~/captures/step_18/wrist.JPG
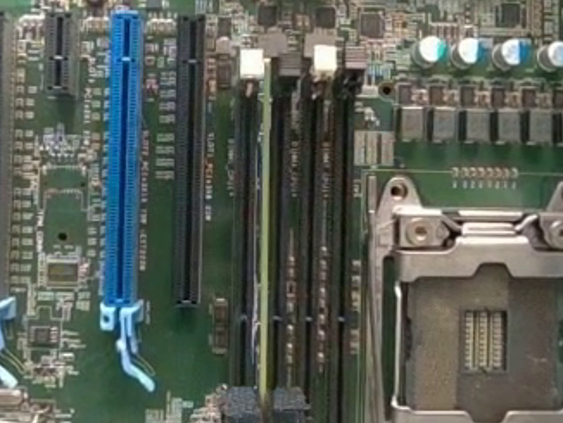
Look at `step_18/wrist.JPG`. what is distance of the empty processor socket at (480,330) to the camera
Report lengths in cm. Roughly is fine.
23
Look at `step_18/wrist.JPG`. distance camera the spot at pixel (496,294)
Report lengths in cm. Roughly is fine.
23
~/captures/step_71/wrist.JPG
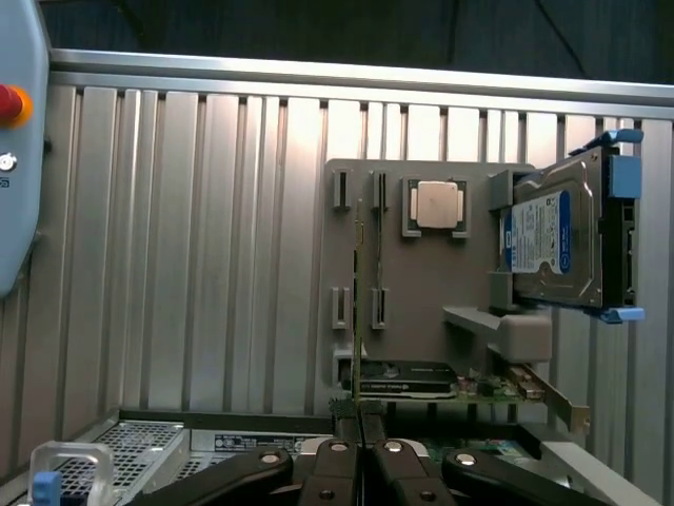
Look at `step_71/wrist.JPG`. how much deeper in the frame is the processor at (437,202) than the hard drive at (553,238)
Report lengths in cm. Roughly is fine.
8
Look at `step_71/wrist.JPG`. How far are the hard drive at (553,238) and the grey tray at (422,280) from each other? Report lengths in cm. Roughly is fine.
13
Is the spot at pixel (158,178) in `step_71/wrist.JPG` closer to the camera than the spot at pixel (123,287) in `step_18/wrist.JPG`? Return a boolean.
False
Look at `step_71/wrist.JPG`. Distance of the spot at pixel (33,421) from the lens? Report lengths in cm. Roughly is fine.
39
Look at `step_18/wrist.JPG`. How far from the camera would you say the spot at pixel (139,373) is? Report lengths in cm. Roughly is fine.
21
